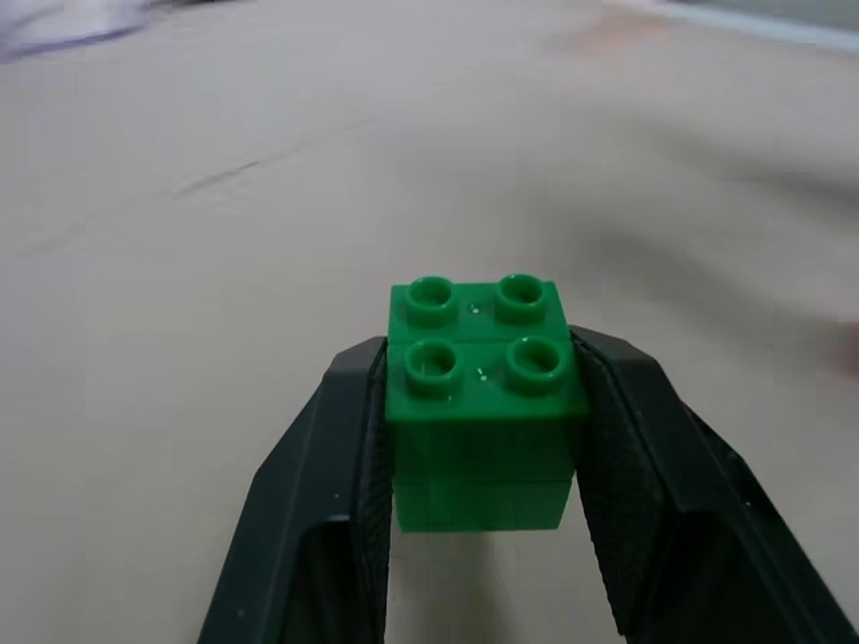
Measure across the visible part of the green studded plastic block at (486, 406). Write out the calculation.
Real size ≈ 4.7 cm
Opposite edges: (485, 284), (489, 530)
Apparent size = √((489 - 485)² + (530 - 284)²) = 246 px
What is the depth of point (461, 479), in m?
0.087
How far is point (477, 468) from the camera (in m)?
0.085
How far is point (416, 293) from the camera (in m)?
0.094
